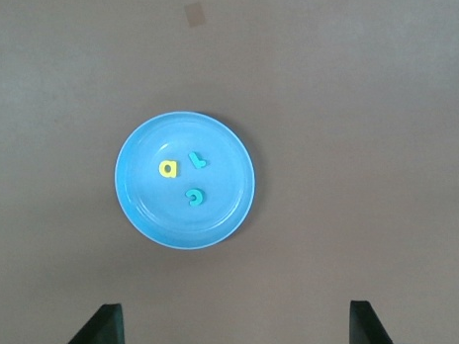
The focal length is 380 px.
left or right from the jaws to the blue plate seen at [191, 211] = Left
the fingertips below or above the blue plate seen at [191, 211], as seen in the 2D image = Below
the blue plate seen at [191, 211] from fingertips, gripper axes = 3.8 inches left / 1.5 inches down / 15.8 inches forward
